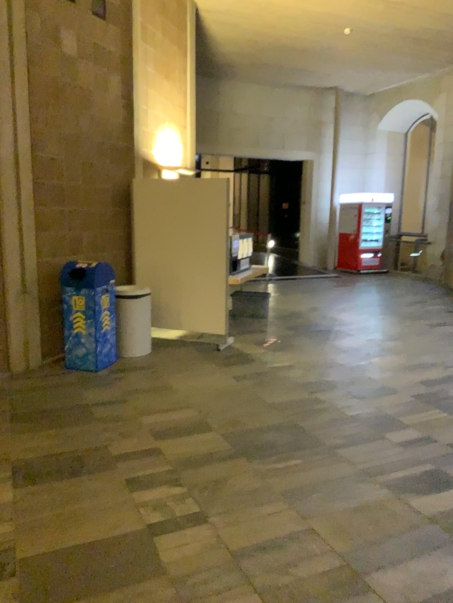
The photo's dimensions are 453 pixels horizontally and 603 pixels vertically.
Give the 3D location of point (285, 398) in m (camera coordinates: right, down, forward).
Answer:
(0.50, 0.87, 4.24)

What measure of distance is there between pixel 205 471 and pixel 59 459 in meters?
0.92

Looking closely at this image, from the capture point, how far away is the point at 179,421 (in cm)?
374

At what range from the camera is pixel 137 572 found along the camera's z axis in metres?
2.18

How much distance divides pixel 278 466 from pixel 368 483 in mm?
534

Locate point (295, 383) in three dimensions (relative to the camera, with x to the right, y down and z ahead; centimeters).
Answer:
(63, 81, 456)

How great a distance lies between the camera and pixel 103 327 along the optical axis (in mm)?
4887

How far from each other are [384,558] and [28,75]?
4.64 m

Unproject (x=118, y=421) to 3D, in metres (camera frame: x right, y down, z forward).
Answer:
(-0.79, 0.94, 3.73)

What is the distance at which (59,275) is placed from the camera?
500cm

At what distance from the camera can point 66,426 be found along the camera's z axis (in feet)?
11.9

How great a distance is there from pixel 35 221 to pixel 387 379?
3620 mm

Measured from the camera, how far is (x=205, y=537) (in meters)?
2.43

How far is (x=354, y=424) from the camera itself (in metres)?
3.75

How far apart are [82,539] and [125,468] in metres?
0.66

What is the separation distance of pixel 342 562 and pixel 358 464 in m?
0.97

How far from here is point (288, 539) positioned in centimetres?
241

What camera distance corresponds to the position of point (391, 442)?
136 inches
